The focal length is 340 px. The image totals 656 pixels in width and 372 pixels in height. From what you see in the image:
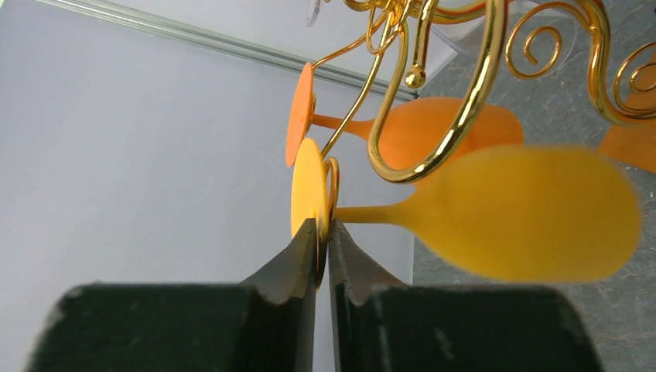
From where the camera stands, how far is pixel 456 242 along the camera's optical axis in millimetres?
170

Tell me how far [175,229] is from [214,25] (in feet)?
1.502

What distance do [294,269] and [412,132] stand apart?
0.189m

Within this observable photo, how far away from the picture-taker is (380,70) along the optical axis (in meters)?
0.834

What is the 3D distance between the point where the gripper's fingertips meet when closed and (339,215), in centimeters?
0.9

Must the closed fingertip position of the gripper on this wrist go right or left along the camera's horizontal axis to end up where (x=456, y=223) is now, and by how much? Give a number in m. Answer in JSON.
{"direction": "right", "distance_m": 0.066}

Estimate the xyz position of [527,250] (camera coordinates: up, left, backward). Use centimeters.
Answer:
(-3.1, -9.9, -16.4)

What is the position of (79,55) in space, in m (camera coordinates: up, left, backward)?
(0.274, 0.516, -0.691)

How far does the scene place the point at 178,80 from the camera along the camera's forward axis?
29.12 inches

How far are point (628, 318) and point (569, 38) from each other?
34.4 centimetres

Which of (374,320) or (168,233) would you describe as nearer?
(374,320)

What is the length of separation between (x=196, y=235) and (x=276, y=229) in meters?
0.165

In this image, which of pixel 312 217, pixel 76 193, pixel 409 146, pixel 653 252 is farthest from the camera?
pixel 76 193

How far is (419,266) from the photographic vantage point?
687mm

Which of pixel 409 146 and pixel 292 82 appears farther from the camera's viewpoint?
pixel 292 82

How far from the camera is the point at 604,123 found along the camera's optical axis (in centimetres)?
36.4

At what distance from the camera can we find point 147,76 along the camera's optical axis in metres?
0.722

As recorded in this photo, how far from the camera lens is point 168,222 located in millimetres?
668

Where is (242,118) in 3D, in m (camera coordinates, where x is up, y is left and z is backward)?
(0.157, 0.192, -0.764)

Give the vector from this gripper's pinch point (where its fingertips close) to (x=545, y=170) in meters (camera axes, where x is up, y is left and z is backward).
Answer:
(0.025, -0.106, -0.008)

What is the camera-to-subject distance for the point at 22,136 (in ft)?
2.061

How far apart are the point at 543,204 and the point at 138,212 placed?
68.9 centimetres

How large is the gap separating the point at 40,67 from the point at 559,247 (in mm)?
893

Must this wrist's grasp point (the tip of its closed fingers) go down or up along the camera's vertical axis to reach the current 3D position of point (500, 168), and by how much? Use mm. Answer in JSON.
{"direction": "up", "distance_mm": 26}

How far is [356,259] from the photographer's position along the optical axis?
0.097 meters

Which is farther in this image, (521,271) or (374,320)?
(521,271)

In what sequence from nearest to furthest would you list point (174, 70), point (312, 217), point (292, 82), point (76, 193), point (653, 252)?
point (312, 217) → point (653, 252) → point (76, 193) → point (174, 70) → point (292, 82)
